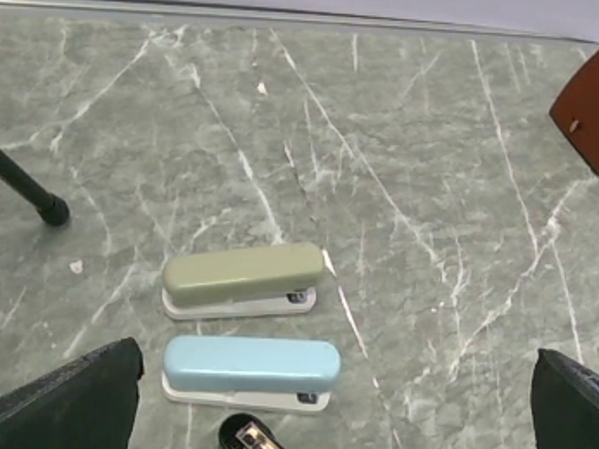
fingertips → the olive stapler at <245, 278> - 11.6 in
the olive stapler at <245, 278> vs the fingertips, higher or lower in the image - higher
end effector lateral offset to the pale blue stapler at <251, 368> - left 2.4 in
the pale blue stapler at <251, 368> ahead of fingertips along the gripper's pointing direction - 5.2 in
